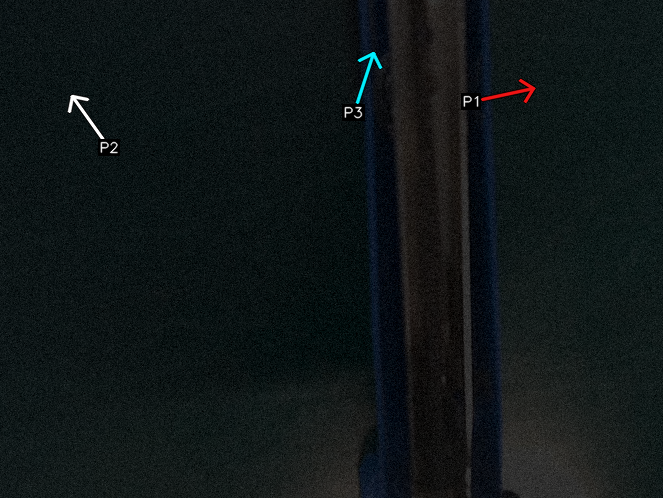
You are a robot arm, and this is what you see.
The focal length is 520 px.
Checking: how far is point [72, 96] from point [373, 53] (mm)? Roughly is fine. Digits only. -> 62
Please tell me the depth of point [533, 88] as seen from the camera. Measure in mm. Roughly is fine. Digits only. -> 110
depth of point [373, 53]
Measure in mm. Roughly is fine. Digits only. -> 101
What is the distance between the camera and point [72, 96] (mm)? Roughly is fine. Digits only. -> 119
